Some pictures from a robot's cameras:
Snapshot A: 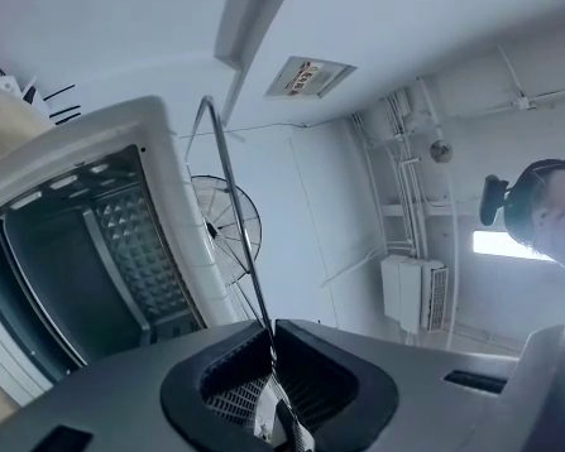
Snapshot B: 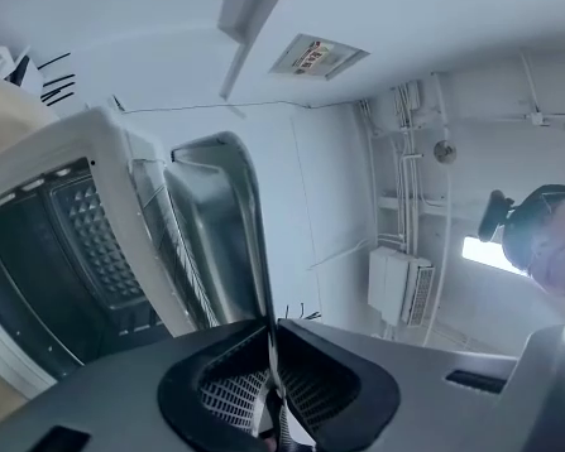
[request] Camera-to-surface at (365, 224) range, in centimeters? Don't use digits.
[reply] two hundred forty-five centimetres
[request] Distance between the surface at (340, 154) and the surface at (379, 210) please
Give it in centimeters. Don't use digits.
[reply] ninety-three centimetres
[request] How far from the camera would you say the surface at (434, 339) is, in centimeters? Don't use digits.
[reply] two hundred twenty-six centimetres
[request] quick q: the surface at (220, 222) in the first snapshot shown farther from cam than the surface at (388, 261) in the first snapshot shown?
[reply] nope
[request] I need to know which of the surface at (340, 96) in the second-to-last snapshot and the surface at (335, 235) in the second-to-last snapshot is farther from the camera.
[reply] the surface at (335, 235) in the second-to-last snapshot
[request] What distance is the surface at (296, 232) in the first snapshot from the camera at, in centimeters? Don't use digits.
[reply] one hundred ninety-eight centimetres
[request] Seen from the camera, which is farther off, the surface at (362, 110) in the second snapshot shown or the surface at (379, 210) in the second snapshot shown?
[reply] the surface at (379, 210) in the second snapshot shown
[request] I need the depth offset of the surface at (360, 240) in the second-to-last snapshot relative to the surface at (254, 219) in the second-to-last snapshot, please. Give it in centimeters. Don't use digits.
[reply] one hundred one centimetres
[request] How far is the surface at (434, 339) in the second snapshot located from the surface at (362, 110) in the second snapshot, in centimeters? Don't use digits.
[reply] three hundred forty-five centimetres
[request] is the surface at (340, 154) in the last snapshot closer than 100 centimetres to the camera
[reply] nope
